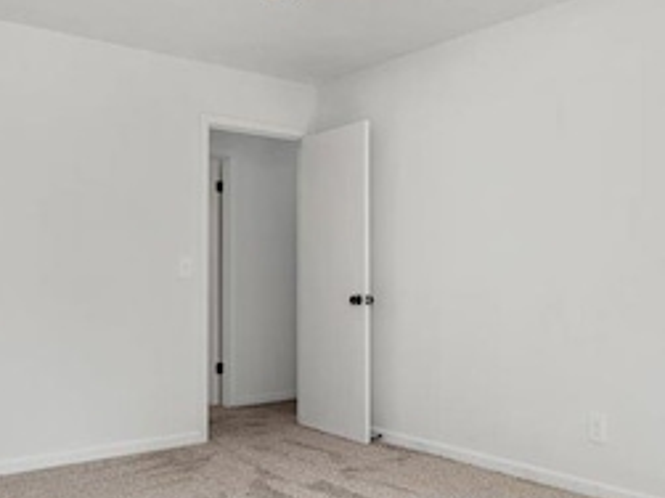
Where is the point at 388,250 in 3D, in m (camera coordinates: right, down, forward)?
(0.36, 0.02, 4.69)

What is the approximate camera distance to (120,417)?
4.43 m

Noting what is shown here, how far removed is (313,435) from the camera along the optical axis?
4856mm

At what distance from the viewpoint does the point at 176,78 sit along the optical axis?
186 inches

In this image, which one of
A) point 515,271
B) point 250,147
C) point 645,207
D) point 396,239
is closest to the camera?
point 645,207

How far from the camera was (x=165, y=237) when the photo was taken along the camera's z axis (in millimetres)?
4645

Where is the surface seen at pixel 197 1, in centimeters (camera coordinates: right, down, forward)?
(-64, -119, 380)

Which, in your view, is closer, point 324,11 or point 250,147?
point 324,11

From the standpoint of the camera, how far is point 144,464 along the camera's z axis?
4.17 meters

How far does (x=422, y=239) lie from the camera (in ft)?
14.6

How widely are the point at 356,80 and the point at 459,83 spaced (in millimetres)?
965

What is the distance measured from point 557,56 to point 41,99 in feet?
8.98

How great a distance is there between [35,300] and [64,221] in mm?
463

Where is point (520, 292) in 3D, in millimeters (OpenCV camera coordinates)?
(988, 234, 3842)

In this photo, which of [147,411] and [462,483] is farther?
[147,411]

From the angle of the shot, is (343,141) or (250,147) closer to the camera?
(343,141)

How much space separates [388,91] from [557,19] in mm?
1301

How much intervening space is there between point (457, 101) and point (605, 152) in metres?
1.05

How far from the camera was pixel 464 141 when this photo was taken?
4.20m

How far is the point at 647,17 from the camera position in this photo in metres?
3.30

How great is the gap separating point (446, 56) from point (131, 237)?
211 centimetres

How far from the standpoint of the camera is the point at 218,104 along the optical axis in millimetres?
4912

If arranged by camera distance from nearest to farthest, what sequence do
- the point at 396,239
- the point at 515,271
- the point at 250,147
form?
the point at 515,271 → the point at 396,239 → the point at 250,147
